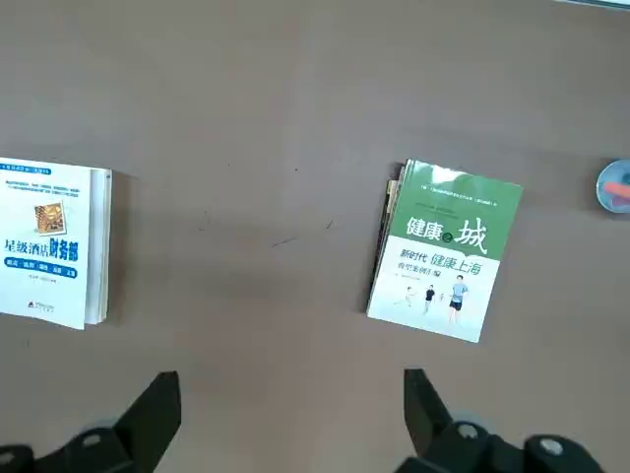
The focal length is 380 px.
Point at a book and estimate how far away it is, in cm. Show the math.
Position in the image: (55, 206)
Edge pixels: (49, 321), (56, 164)
Apparent span = sqrt((56 - 49)^2 + (321 - 164)^2) = 157 px
Actual span ≈ 23.6 cm
Depth = focal length * actual span / apparent span = 380 * 23.6 / 157 = 57.1 cm
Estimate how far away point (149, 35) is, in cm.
55.8
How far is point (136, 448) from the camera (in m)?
0.107
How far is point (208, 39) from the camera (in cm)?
55.9
